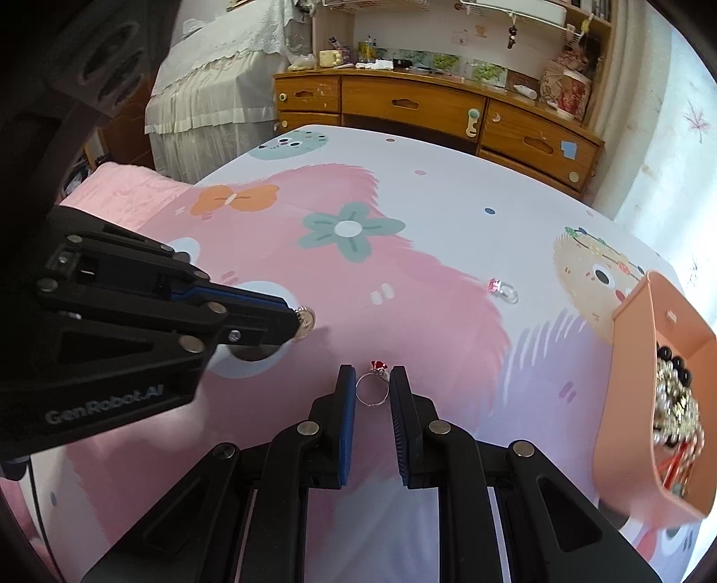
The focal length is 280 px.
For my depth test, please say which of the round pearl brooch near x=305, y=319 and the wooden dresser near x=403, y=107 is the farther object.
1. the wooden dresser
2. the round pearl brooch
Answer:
1.
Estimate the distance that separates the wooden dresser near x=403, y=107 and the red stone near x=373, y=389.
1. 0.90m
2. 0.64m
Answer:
1.
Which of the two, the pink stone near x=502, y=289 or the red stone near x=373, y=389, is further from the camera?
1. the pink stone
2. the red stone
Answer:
1.
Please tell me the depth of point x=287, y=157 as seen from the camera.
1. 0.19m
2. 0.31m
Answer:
2.
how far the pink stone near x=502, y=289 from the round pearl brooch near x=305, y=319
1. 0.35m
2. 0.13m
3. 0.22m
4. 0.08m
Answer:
2.
